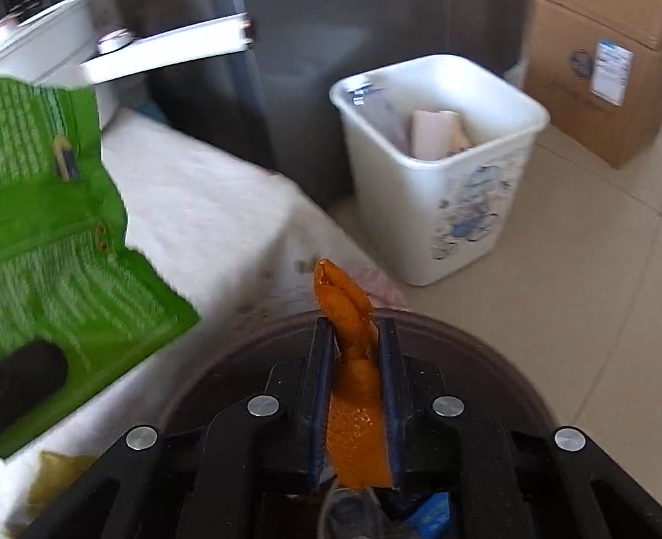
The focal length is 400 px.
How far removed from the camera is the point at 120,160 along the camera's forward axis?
382 millimetres

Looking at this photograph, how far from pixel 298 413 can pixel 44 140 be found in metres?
0.14

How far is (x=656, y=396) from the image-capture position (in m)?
0.43

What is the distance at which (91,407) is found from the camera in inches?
8.39

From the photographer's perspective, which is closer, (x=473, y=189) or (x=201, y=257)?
(x=201, y=257)

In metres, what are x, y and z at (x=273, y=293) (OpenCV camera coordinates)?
(-0.045, 0.019, 0.310)

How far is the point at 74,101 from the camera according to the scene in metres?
0.14

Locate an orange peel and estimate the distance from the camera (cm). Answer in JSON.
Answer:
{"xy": [352, 392], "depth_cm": 11.4}

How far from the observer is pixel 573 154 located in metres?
0.75

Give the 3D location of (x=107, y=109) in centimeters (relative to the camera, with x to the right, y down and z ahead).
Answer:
(-29.4, -19.7, 42.1)

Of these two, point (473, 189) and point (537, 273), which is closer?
point (473, 189)

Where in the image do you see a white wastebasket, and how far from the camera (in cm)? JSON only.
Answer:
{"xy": [442, 174], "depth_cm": 39.4}

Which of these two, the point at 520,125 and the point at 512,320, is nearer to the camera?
the point at 520,125

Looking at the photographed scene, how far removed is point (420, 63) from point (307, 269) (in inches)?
15.62

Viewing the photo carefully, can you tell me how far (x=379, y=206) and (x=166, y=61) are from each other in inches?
13.37

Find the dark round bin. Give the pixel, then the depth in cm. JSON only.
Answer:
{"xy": [493, 366], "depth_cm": 23.1}

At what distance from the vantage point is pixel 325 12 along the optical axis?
43.9cm

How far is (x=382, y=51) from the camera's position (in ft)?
1.82

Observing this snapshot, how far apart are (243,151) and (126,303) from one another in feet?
1.68

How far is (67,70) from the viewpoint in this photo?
33.2 centimetres
